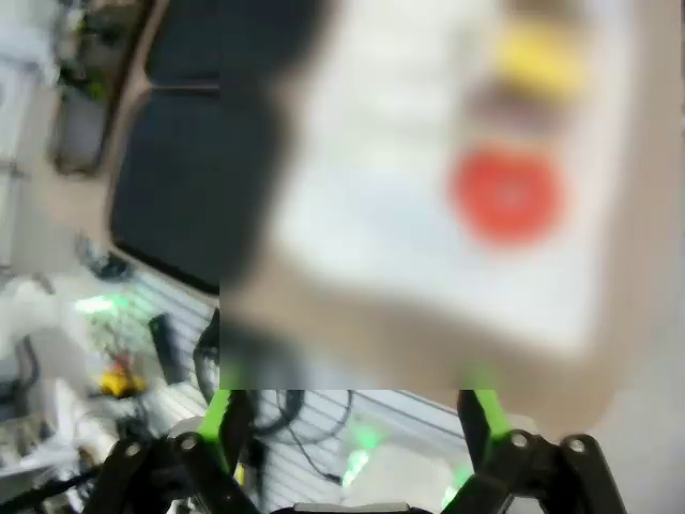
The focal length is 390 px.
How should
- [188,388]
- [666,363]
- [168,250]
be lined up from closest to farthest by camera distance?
1. [666,363]
2. [168,250]
3. [188,388]

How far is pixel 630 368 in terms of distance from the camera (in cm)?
29.2

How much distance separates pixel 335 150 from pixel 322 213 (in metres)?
0.07

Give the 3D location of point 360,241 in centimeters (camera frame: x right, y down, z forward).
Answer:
(1.6, -2.2, 37.4)

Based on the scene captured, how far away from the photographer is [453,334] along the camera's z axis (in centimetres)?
37.0

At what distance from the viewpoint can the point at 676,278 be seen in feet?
0.89

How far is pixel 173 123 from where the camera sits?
0.52 meters

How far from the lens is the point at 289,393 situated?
2.047 ft

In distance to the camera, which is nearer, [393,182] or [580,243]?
[580,243]

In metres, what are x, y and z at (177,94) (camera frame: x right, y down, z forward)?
(-0.257, -0.263, 0.522)

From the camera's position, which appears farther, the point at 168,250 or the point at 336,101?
the point at 168,250

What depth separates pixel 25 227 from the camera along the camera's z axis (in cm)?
174.5

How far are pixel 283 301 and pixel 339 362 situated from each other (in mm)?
97

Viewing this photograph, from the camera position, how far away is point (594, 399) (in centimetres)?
30.7

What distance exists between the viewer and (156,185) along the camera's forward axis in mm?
539

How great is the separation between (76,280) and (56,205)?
0.609ft

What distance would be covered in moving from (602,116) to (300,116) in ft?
1.08

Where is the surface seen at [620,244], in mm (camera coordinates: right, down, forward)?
(260, -19, 299)

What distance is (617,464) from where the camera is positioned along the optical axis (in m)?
0.29

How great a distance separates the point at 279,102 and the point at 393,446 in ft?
1.69

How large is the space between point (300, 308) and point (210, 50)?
0.40 meters

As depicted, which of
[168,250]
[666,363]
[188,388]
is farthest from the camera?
[188,388]

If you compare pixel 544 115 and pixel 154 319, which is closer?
pixel 544 115
